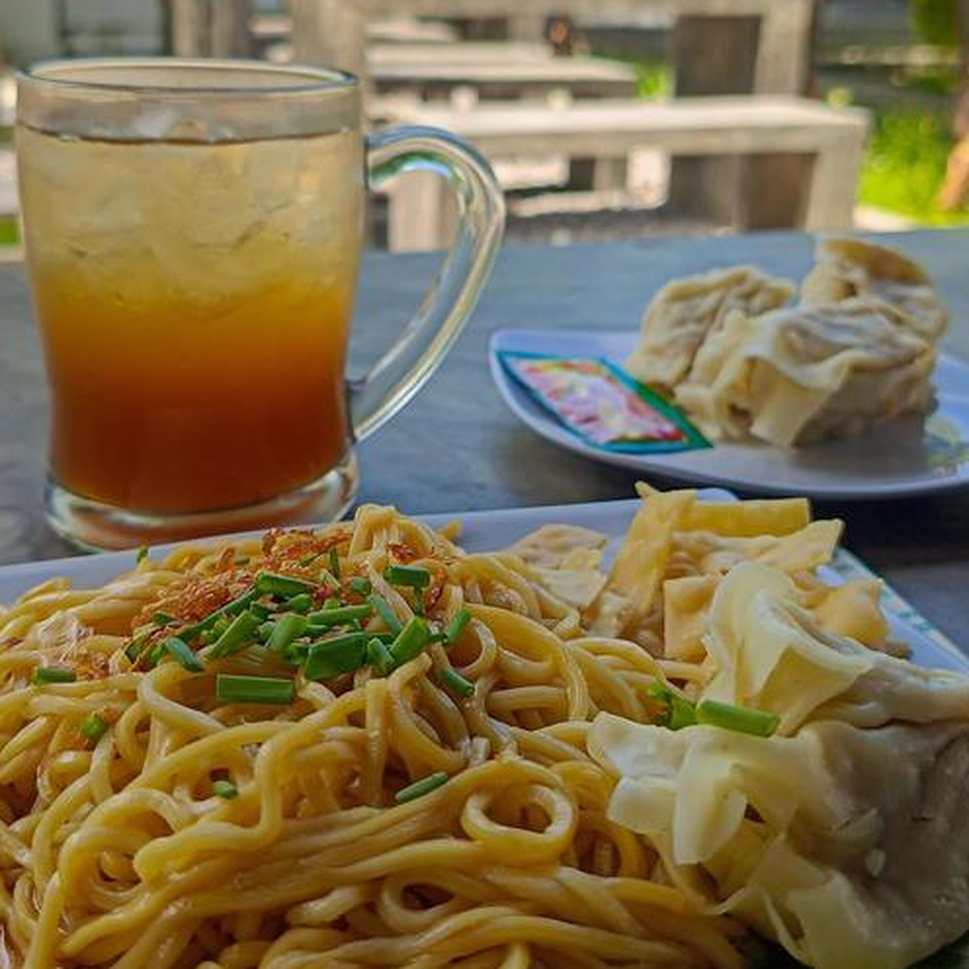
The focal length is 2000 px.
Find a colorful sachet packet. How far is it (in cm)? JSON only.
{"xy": [604, 405], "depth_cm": 54.3}
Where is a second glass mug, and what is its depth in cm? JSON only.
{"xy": [217, 290], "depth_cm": 46.0}
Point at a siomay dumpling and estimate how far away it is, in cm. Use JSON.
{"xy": [835, 790], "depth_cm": 33.7}
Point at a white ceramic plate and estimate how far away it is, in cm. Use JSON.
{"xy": [835, 467], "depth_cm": 51.6}
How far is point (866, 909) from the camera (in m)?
0.328
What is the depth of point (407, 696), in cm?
36.9
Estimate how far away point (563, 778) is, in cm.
36.4
